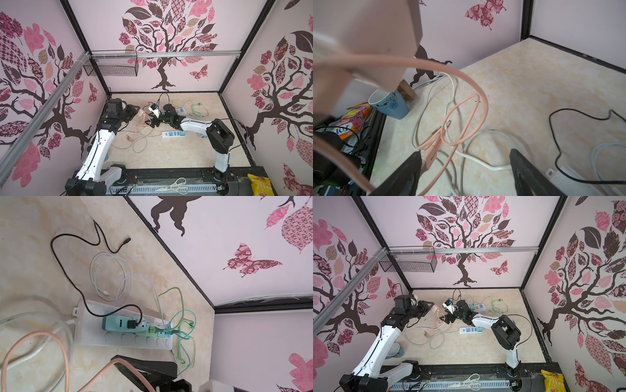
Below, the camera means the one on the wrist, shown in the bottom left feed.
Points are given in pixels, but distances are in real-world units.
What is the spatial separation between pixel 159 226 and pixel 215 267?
0.930 ft

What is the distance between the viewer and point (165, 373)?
0.22 metres

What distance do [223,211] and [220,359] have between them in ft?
2.03

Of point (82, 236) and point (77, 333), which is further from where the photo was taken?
point (82, 236)

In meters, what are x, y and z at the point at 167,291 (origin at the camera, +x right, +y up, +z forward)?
(0.033, 0.006, 0.611)

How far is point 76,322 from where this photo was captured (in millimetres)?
334

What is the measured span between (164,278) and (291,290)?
55.0cm

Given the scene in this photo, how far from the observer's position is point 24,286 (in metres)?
0.28

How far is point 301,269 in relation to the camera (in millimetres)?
680

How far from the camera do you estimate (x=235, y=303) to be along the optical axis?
37.61 inches

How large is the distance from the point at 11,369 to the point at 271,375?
85.8 centimetres

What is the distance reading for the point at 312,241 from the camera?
0.58m

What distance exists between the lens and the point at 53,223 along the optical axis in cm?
33.8

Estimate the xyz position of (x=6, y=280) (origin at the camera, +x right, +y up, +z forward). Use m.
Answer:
(-0.225, 0.018, 0.267)

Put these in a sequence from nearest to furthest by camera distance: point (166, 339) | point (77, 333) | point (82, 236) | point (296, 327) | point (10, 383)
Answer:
point (10, 383) < point (77, 333) < point (82, 236) < point (166, 339) < point (296, 327)

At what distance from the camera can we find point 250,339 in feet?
2.82

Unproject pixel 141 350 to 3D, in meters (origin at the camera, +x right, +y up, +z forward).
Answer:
(-0.039, -0.141, 0.486)

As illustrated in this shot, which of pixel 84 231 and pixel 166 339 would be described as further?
pixel 166 339

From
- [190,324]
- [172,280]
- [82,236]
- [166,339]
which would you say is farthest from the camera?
[190,324]

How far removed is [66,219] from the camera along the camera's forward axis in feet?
1.18

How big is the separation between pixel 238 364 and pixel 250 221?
0.56m

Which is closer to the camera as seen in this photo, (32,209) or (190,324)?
(32,209)

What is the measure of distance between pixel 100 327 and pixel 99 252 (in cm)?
15.9
